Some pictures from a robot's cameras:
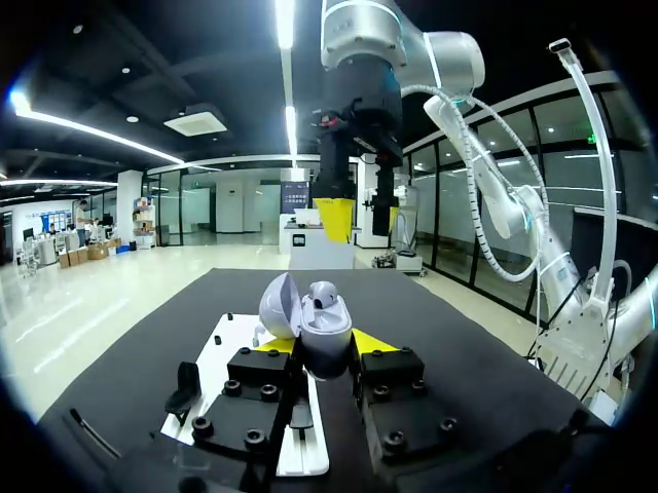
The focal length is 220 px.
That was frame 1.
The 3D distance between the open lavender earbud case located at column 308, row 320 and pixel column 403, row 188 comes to 3.28 m.
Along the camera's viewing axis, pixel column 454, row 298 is 2.16 m out.
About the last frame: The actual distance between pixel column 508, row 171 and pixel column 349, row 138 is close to 3.02 m.
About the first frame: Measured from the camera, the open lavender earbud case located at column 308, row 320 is 0.11 m away.
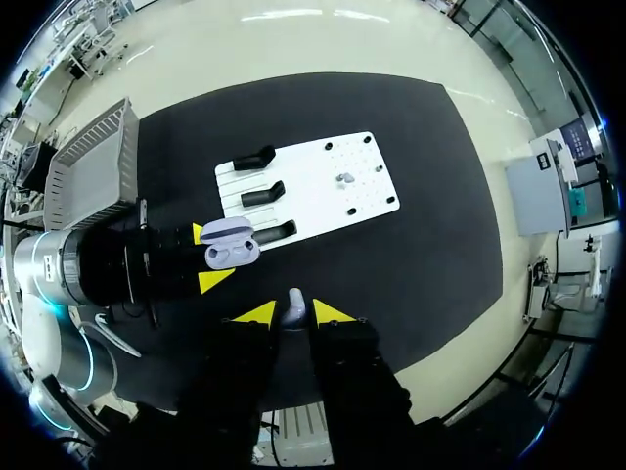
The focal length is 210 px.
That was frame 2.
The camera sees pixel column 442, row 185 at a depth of 0.37 m.
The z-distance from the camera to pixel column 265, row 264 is 0.32 m.
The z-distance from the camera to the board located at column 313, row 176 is 0.34 m.
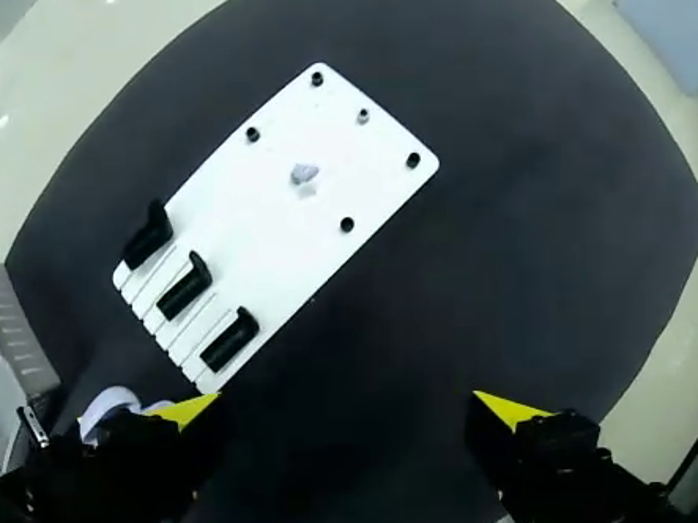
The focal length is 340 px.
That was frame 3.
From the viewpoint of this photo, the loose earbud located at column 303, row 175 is 0.25 m away.
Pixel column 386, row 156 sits 0.28 m from the camera.
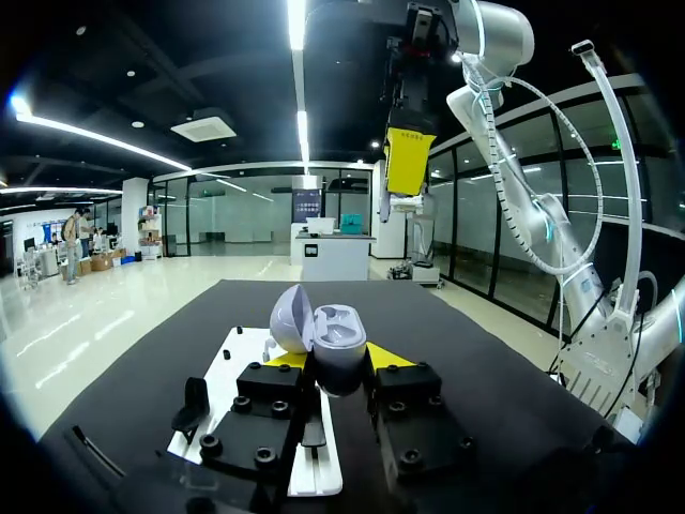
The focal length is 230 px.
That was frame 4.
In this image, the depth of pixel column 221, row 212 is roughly 4.75 m.
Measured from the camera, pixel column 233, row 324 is 0.39 m away.
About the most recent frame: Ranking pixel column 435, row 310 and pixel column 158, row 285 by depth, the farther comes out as pixel column 158, row 285.
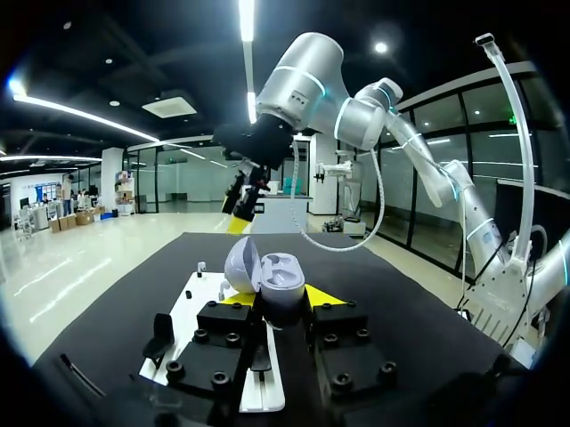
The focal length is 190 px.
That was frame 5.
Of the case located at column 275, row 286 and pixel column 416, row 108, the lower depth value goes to the case located at column 275, row 286.
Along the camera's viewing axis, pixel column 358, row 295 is 0.31 m out.
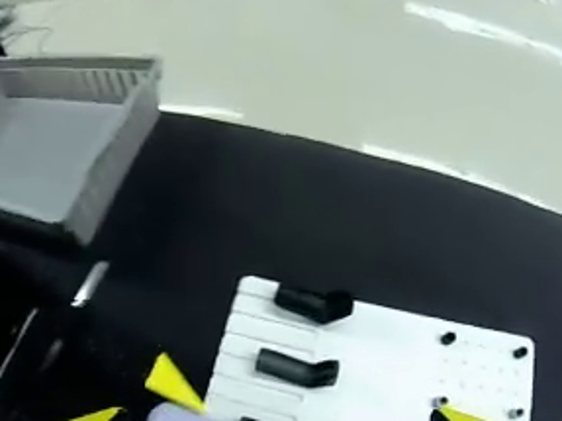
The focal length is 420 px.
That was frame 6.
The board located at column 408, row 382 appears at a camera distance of 0.33 m.
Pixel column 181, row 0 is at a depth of 2.25 m.
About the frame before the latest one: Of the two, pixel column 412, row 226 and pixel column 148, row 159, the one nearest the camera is pixel column 412, row 226.
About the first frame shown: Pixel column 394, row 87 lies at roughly 0.16 m from the camera.
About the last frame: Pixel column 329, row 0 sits 2.22 m from the camera.
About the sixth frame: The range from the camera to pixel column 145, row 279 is 0.39 m.
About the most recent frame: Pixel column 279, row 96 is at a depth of 1.71 m.
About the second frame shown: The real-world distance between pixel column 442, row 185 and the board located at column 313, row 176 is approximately 0.29 m.
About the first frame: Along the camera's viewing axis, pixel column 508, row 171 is 1.95 m out.
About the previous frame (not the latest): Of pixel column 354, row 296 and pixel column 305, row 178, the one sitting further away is pixel column 305, row 178.
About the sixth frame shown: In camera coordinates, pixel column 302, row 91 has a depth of 1.73 m.
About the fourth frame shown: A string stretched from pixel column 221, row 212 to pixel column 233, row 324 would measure 5.32 m.
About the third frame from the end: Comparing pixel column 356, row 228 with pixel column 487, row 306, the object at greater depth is pixel column 356, row 228.
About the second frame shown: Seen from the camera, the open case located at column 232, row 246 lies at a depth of 0.17 m.
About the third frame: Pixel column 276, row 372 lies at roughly 0.27 m from the camera.
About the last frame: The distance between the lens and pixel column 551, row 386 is 0.32 m.
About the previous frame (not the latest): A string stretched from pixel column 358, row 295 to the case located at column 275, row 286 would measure 0.28 m.
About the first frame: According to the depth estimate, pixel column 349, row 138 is 0.15 m from the camera.
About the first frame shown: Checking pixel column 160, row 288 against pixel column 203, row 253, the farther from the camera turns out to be pixel column 203, row 253.
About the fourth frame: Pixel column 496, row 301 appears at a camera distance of 2.31 m.
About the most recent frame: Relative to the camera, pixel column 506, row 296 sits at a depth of 0.38 m.
